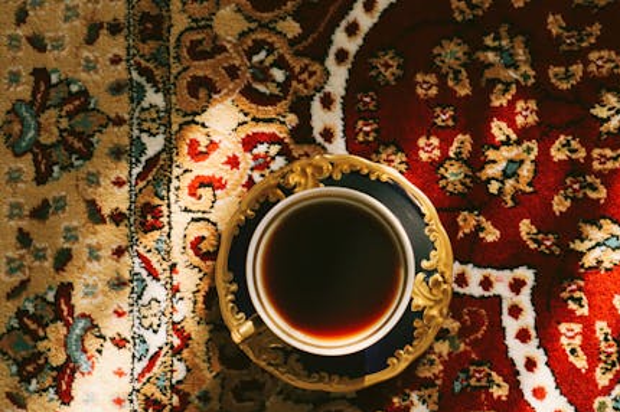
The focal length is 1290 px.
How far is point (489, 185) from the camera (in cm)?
82.6
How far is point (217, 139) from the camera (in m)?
0.826
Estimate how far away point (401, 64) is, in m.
0.830
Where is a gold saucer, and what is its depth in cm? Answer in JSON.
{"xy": [408, 323], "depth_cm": 76.3}
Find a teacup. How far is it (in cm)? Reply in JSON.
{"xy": [330, 270], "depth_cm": 75.9}
